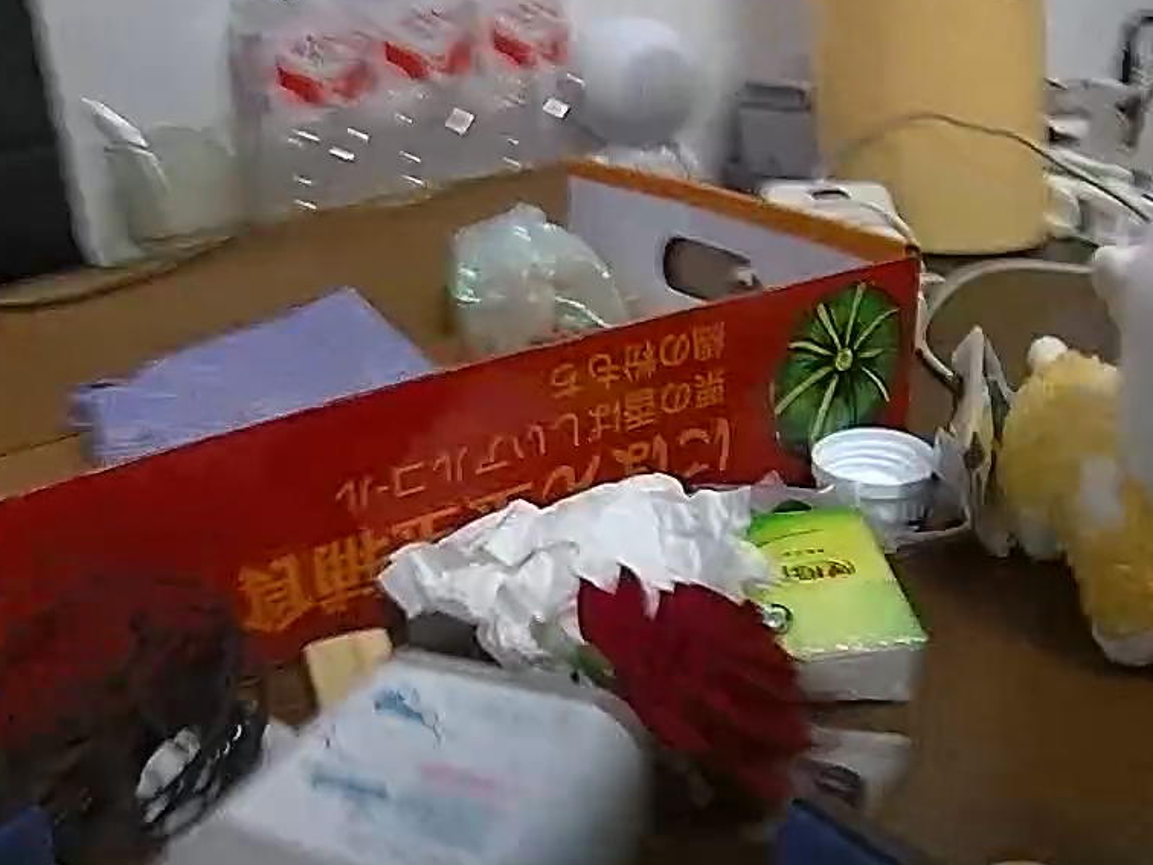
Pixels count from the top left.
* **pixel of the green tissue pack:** (835, 597)
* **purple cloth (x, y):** (255, 376)
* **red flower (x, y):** (690, 681)
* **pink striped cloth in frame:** false
